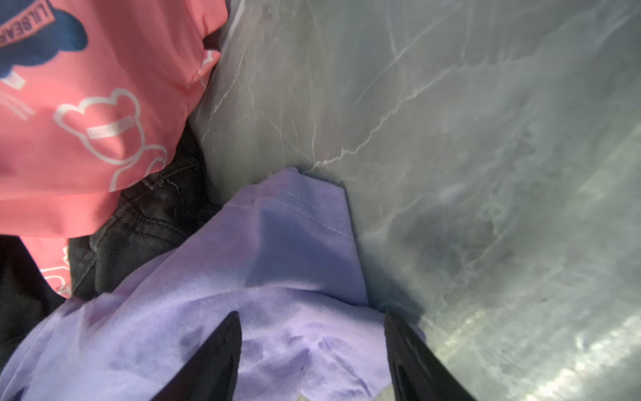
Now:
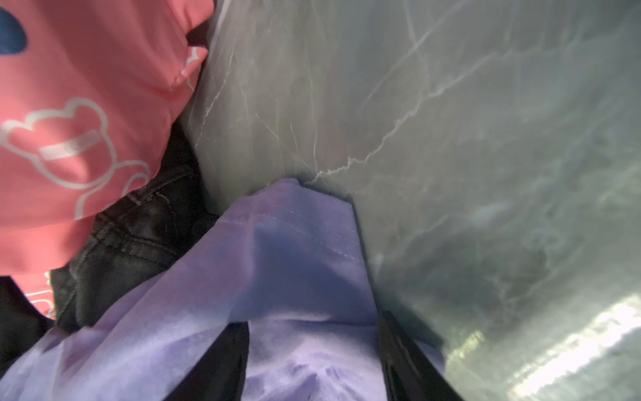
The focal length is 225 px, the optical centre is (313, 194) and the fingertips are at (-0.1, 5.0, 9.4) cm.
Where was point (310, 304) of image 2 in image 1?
[308, 274]
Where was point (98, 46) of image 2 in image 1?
[136, 47]
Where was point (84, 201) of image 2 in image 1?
[118, 175]
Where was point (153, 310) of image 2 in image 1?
[172, 273]
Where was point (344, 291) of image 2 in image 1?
[336, 264]
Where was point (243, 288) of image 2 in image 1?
[251, 258]
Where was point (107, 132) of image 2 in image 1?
[139, 119]
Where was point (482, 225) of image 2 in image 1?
[447, 202]
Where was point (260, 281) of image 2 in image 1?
[265, 253]
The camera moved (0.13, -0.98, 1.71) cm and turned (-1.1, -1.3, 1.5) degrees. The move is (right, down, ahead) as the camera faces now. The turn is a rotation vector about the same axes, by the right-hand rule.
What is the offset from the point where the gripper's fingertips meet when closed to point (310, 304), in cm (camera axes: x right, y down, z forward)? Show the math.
In image 1: (308, 274)
Lens distortion: small
Without the rotation = (308, 274) rotated by (1.1, 1.3, -1.5) degrees = (315, 269)
Disparity in y = 269 − 304 = -35 px
Pixels from centre = 269 − 194 = 75 px
Depth = (focal length × move down − pixels from centre × move ahead) / disparity = (225 × (-0.98) − 75 × 1.71) / (-35) = (-220.5 − 128.25) / (-35) = -348.75 / (-35) = 10.0 cm
Right of the camera ≈ -0.1 cm
Down from the camera ≈ 4.5 cm
From the fingertips = (right, down, depth) − fingertips = (-0.1, 4.5, 10.0) − (-0.1, 5.0, 9.4) = (0.0, -0.5, 0.6) cm
Between the fingers? maybe
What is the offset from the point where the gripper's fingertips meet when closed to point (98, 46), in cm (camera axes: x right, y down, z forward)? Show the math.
In image 1: (136, 47)
Lens distortion: small
Without the rotation = (136, 47) rotated by (1.1, 1.3, -1.5) degrees = (138, 48)
Disparity in x = 138 − 98 = 40 px
Pixels from centre = 138 − 313 = -175 px
Depth = (focal length × move right − pixels from centre × move ahead) / disparity = (225 × 0.13 − (-175) × 1.71) / 40 = (29.25 − (-299.25)) / 40 = 328.5 / 40 = 8.2 cm
Right of the camera ≈ -7.9 cm
Down from the camera ≈ -5.1 cm
From the fingertips = (right, down, depth) − fingertips = (-7.9, -5.1, 8.2) − (-0.1, 5.0, 9.4) = (-7.8, -10.1, -1.2) cm
Between the fingers? no
